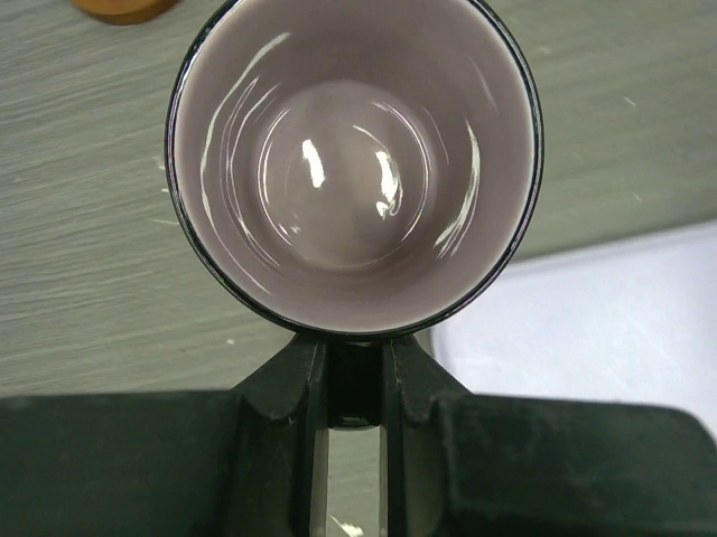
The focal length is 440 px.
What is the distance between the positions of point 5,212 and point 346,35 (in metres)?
0.284

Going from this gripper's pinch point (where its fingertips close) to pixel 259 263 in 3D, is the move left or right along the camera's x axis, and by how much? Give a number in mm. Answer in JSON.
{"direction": "left", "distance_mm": 25}

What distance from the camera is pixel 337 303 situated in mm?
118

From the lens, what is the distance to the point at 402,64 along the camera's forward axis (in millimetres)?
121

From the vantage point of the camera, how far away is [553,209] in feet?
0.782

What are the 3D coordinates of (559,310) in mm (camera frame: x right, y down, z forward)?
(107, 22, 233)

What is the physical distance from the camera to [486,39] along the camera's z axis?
0.102 metres

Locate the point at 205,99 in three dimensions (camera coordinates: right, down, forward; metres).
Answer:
(-0.036, -0.040, 0.102)

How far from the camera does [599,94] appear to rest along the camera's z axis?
0.783ft

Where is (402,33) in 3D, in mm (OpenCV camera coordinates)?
(11, -61, 112)

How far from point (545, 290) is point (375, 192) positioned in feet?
0.455

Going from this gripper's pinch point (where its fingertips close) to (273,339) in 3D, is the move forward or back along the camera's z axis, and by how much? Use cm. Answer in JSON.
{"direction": "forward", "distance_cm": 10.5}

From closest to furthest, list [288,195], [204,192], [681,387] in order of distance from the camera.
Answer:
[204,192] < [288,195] < [681,387]

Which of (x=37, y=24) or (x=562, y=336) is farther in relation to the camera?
(x=37, y=24)

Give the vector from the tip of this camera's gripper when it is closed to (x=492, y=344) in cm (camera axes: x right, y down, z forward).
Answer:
(7.4, 2.3, 8.7)

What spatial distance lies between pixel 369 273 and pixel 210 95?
67 mm

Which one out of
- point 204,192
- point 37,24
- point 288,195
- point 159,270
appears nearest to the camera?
point 204,192

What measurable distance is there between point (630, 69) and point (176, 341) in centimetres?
30.1

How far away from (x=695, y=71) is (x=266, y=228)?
25.0 centimetres

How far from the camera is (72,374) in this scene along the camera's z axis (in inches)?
10.62

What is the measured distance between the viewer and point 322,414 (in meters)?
0.089

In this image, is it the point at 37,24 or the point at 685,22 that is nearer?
the point at 685,22

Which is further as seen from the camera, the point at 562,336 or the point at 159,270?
the point at 159,270

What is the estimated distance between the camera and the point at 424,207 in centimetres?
13.9

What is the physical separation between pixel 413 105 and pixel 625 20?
0.628ft

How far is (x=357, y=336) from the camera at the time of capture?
0.108 meters

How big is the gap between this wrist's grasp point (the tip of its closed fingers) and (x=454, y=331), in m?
0.106
